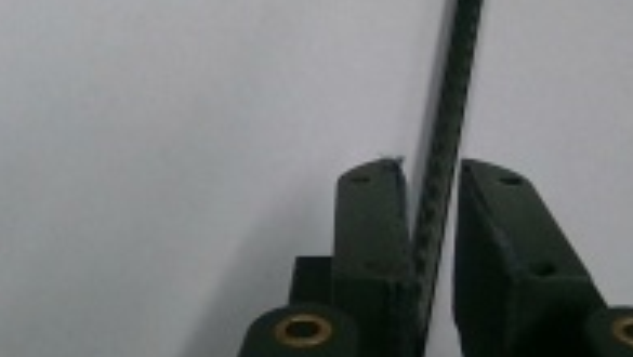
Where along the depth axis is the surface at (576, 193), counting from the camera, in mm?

139

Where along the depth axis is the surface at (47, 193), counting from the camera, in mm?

130

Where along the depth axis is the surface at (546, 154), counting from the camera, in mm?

143

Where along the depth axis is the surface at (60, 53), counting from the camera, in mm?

145

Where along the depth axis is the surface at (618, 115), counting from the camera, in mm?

150

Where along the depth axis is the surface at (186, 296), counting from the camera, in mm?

123

